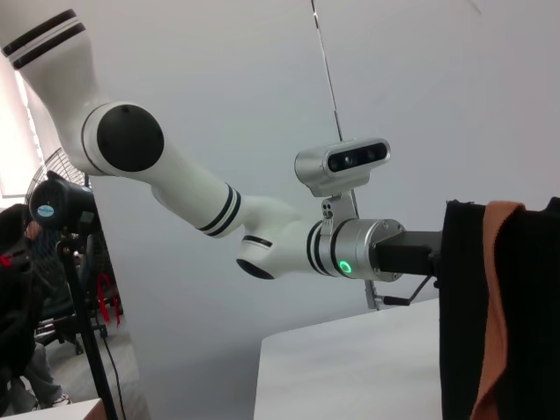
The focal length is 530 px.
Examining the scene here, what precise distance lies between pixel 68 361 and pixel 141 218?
8.530ft

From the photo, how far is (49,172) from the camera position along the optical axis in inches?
64.55

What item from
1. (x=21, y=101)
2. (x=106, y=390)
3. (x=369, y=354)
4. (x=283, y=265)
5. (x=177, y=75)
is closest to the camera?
(x=283, y=265)

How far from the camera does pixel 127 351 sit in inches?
117.57

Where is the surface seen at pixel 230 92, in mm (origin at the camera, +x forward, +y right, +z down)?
(821, -76, -180)

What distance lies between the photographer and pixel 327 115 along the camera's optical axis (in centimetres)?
82.9

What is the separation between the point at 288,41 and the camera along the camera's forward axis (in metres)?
0.815

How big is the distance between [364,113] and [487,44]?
0.697ft

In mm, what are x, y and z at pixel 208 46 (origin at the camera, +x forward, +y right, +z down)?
(813, -108, -248)

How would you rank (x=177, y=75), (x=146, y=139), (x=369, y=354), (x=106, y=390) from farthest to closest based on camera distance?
1. (x=106, y=390)
2. (x=177, y=75)
3. (x=369, y=354)
4. (x=146, y=139)

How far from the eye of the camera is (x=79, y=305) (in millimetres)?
1578

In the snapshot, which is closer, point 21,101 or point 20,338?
point 20,338

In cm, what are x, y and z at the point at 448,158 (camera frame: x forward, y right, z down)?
(84.0, 26.5, -8.2)

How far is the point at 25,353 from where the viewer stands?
235.9 cm

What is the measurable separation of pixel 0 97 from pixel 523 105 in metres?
4.336

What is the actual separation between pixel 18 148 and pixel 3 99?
0.388 metres

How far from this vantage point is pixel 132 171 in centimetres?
46.9

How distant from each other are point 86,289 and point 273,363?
121.9 centimetres

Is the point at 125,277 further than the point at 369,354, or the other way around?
the point at 125,277

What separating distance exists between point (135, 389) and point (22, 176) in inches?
101.85

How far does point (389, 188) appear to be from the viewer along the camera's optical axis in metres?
0.844

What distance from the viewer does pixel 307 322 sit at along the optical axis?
0.856 metres

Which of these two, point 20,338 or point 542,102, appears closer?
point 542,102
